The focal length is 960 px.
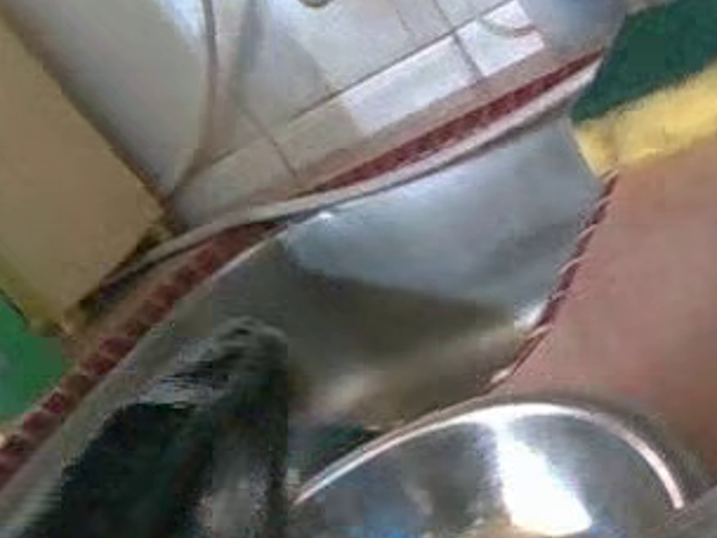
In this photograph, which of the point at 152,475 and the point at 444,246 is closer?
the point at 152,475

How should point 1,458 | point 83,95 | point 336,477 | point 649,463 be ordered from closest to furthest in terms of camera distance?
1. point 649,463
2. point 336,477
3. point 1,458
4. point 83,95

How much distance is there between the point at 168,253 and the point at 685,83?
0.519 metres

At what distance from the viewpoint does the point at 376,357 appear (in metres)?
0.677

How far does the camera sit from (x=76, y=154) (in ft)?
2.479

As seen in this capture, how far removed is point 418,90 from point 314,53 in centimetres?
7.8

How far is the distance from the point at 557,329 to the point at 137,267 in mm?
537

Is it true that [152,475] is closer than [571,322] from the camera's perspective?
Yes

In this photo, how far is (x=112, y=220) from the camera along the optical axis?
0.756m

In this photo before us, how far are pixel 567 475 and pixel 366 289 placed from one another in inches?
18.68

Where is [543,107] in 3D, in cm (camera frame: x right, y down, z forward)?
(9.8, -8.5, 50.3)

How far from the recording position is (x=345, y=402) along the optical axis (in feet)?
2.253

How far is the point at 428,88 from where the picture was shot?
0.648 metres

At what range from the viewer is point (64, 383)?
0.630 meters

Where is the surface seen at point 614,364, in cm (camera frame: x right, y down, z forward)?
(6.6, 2.5, 24.0)

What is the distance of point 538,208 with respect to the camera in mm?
552

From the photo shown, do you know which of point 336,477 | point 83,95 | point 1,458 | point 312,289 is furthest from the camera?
point 83,95

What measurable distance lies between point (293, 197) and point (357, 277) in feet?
0.236

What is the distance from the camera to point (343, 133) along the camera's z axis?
704mm

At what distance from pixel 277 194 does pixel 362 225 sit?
0.342ft

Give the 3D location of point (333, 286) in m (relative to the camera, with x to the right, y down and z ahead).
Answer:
(-0.016, 0.014, 0.668)

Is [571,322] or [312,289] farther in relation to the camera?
[312,289]

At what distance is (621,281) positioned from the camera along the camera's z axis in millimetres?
276
